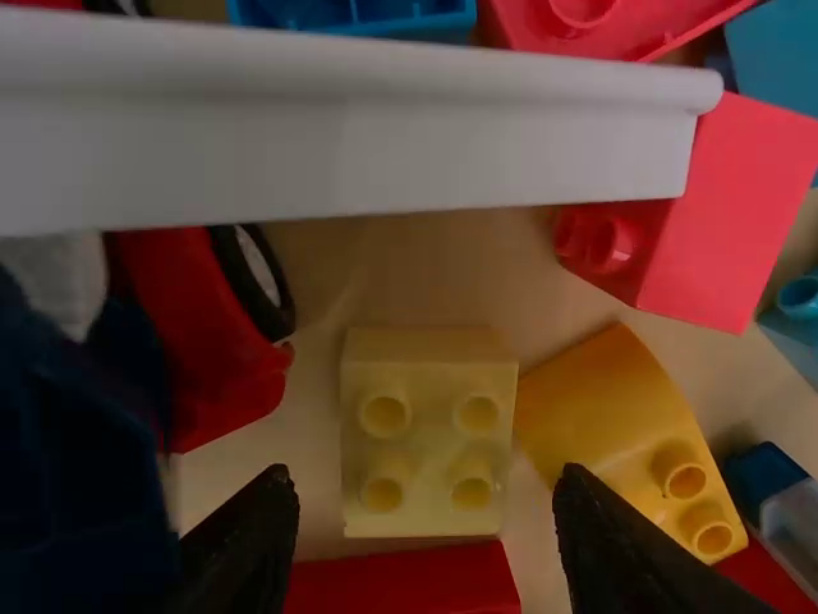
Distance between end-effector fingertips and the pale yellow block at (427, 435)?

About 1.2 centimetres straight-line.

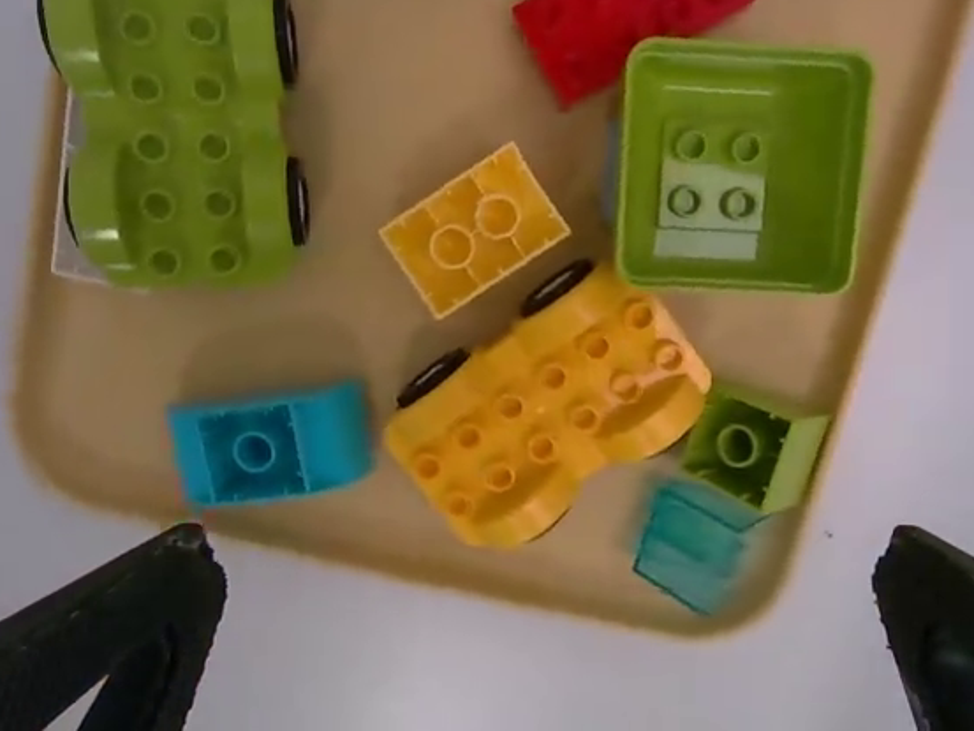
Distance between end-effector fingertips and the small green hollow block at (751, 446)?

About 15.0 centimetres straight-line.

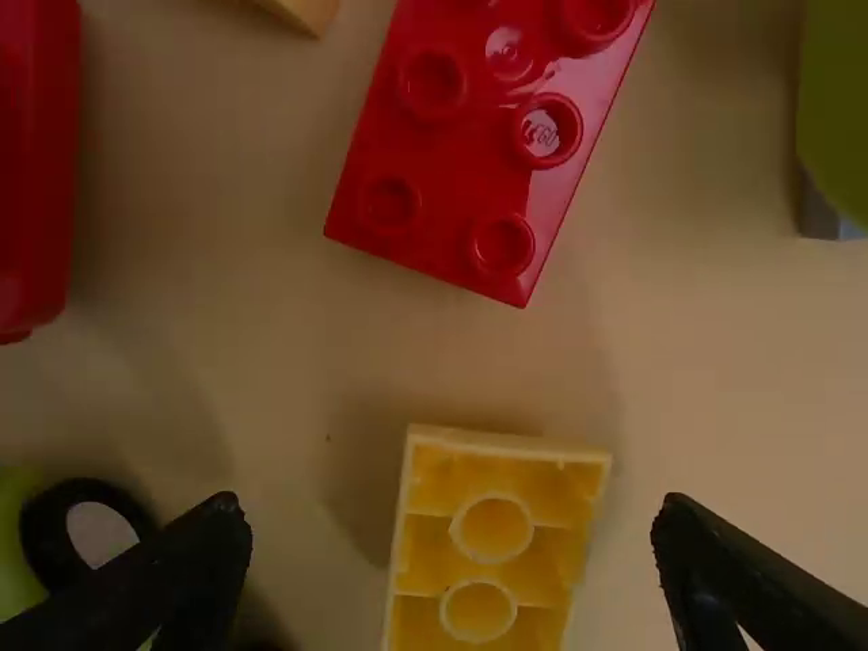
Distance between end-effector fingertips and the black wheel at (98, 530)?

About 6.2 centimetres straight-line.

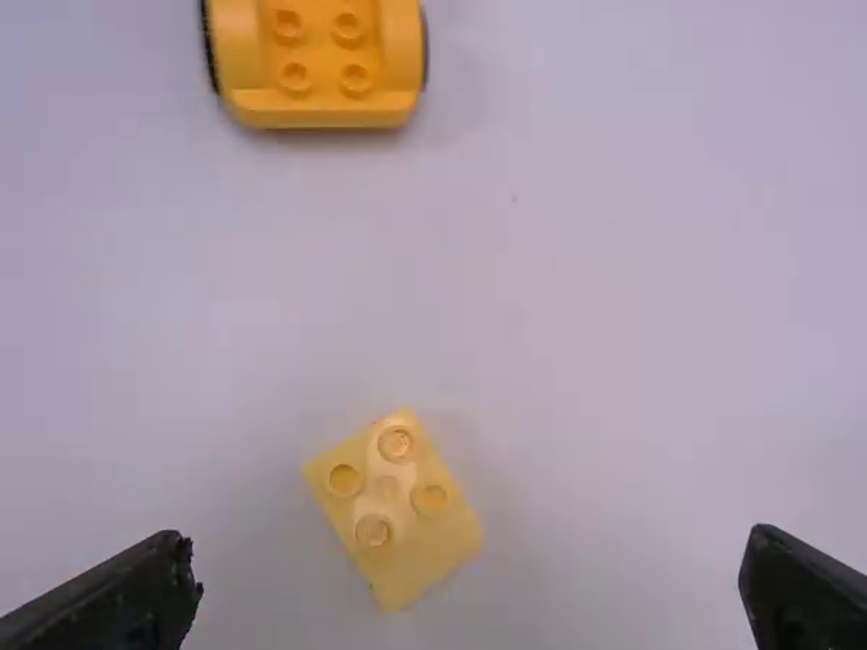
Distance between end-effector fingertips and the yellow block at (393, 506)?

About 5.1 centimetres straight-line.

